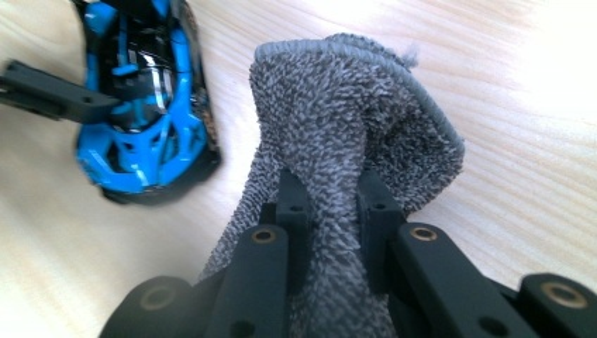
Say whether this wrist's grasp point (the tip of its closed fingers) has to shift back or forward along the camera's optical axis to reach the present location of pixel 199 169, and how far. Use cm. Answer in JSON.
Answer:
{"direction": "forward", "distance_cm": 4.2}

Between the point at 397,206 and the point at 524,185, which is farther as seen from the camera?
the point at 524,185

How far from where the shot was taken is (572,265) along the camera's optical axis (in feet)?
0.429

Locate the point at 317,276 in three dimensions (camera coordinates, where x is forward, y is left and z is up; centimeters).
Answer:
(7.4, -0.5, -2.6)

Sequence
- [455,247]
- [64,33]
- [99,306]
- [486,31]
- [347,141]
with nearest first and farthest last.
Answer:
[455,247] < [347,141] < [99,306] < [486,31] < [64,33]

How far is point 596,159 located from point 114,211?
0.245 metres

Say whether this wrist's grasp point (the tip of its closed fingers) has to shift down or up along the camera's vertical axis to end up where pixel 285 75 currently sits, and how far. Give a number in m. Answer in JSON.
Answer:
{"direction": "up", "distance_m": 0.034}

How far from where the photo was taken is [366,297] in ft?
0.236

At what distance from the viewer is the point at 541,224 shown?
0.139 meters

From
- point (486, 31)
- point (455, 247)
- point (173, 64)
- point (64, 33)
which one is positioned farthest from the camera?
point (64, 33)

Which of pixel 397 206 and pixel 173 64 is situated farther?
pixel 173 64

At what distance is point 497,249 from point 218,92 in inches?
6.67

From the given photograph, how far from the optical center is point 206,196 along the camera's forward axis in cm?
16.0

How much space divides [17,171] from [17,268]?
0.059m

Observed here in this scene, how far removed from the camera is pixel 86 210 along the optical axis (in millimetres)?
164

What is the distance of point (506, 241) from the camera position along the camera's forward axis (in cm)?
13.7

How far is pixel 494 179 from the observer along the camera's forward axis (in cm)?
14.9

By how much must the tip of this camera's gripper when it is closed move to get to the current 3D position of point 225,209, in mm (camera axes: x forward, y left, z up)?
(44, 46, -14)

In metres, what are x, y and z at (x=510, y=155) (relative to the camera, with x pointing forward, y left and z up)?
(0.154, -0.107, 0.007)

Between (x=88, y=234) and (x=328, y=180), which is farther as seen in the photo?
(x=88, y=234)

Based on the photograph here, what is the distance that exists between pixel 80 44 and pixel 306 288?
0.244 metres

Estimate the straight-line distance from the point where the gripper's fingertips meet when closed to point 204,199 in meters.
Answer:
0.075

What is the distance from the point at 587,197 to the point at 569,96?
58 mm

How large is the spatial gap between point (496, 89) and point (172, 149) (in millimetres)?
177

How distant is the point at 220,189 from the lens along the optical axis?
161 mm

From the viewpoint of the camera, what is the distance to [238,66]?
195mm

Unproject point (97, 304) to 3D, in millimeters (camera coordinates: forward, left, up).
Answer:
(143, 94, -64)
